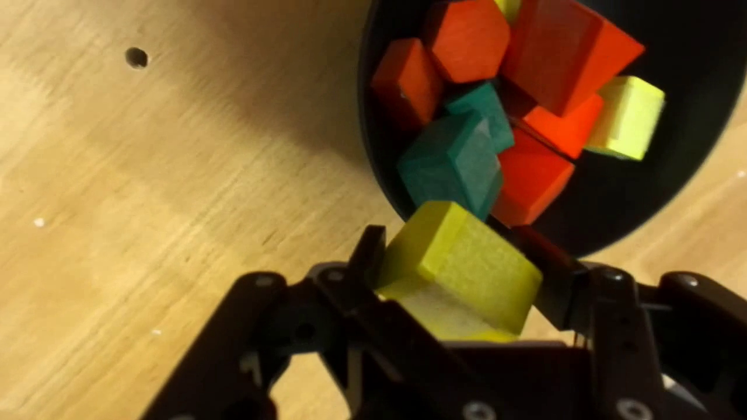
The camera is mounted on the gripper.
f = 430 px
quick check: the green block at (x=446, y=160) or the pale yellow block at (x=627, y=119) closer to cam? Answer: The green block.
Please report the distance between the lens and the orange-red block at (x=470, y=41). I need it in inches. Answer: 7.6 in.
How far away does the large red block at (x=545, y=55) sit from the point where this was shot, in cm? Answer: 18.1 cm.
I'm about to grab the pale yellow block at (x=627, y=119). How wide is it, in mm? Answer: 27 mm.
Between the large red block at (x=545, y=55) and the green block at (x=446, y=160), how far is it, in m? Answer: 0.064 m.
